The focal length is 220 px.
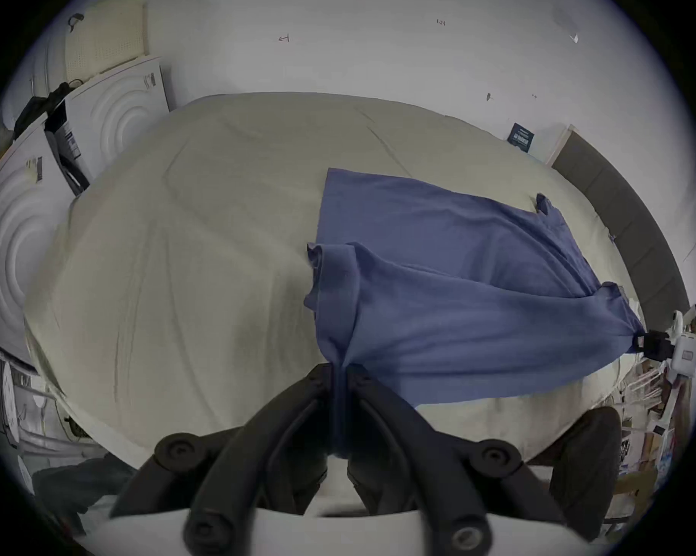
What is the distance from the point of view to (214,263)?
197mm

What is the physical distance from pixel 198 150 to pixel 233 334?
39.7 cm

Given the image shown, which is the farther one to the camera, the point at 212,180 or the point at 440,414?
the point at 212,180

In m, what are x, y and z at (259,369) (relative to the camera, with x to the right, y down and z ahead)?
(-0.070, 0.074, 0.154)

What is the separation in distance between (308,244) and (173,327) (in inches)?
6.34

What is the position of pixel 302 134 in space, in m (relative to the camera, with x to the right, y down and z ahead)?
(-0.089, -0.289, 0.368)

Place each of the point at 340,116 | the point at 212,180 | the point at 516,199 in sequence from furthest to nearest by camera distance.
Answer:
the point at 340,116, the point at 516,199, the point at 212,180

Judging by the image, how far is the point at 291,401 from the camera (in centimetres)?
7.4

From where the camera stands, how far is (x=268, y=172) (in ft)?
0.933

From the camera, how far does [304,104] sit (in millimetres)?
519

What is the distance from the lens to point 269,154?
315mm

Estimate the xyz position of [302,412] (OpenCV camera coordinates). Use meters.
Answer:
(-0.016, 0.049, 0.068)

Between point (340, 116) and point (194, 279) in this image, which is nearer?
point (194, 279)

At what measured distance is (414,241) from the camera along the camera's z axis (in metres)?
0.239

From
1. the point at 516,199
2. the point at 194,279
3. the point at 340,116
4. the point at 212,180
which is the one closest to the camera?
the point at 194,279

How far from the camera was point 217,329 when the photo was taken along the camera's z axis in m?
0.164

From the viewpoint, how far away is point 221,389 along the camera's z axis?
139 mm

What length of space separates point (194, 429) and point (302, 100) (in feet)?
2.807

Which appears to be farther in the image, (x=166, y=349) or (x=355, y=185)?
(x=355, y=185)

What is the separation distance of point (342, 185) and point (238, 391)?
26.9 centimetres

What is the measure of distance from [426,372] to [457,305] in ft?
0.236

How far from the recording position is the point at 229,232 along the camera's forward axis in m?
0.219

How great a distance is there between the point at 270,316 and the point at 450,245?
0.711 feet
